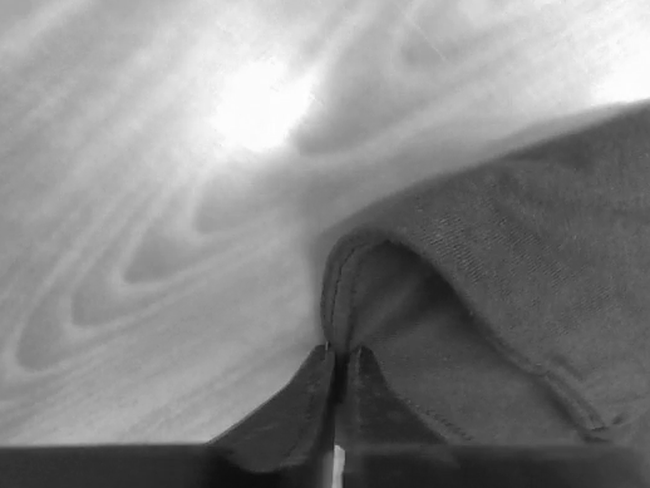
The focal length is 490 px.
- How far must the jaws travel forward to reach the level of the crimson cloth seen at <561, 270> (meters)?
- 0.007 m
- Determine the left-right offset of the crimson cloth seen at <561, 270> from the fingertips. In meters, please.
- right 0.059 m
